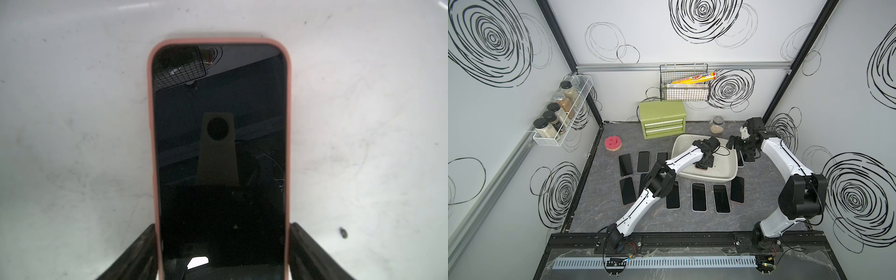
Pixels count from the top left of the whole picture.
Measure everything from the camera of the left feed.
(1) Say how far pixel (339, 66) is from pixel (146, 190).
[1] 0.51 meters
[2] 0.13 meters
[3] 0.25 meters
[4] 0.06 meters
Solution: [2]
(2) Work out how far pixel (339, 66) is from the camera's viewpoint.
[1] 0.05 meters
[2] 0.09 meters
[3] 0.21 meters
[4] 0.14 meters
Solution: [2]
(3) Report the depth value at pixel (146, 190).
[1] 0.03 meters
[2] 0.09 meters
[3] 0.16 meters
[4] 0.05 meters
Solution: [2]
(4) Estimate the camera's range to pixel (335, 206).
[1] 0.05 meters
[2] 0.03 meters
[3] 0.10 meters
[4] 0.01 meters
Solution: [3]
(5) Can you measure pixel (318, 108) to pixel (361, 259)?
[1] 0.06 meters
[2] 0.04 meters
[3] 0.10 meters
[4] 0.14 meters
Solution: [3]
